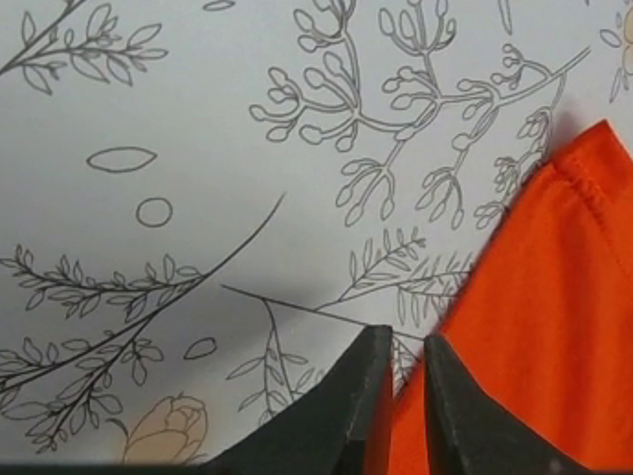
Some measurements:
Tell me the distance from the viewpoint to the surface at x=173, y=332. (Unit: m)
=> 0.14 m.
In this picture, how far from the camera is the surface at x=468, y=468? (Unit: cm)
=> 7 cm.
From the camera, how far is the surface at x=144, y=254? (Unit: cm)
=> 13 cm.
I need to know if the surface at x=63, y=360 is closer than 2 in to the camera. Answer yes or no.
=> No.
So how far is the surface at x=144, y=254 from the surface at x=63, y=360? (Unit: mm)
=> 23 mm.
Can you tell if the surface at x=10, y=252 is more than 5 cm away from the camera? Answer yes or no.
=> Yes.
